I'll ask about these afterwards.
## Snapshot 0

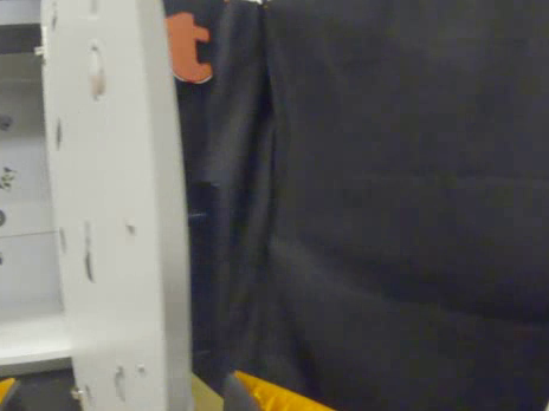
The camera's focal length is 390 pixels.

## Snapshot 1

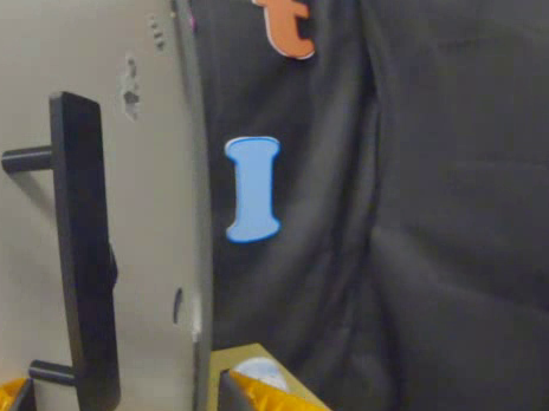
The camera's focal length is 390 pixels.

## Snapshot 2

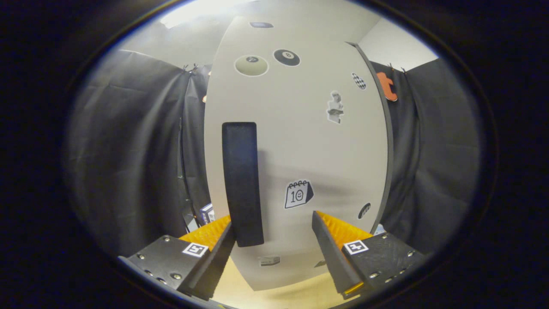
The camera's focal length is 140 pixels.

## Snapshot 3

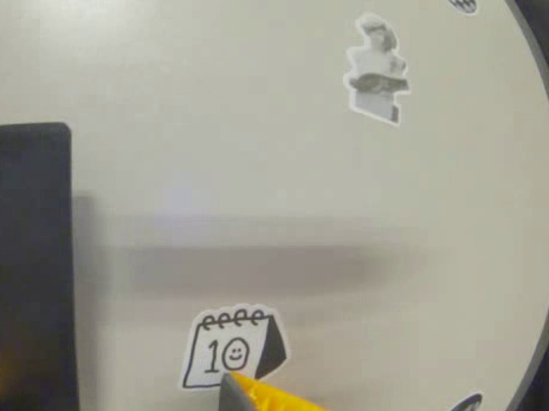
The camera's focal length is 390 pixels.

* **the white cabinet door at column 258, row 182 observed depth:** 14.7 centimeters
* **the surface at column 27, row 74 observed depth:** 11.4 centimeters
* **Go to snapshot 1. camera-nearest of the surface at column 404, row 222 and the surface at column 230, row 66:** the surface at column 230, row 66
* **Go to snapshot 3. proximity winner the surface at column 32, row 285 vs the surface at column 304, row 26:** the surface at column 32, row 285
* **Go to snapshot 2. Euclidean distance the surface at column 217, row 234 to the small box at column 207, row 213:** 55.3 centimeters
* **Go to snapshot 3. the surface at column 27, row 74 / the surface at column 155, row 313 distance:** 11.4 centimeters
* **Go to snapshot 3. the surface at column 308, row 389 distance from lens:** 15.7 centimeters
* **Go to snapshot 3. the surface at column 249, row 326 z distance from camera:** 14.5 centimeters
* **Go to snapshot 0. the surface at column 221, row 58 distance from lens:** 110.5 centimeters
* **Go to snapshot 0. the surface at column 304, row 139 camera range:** 116.7 centimeters
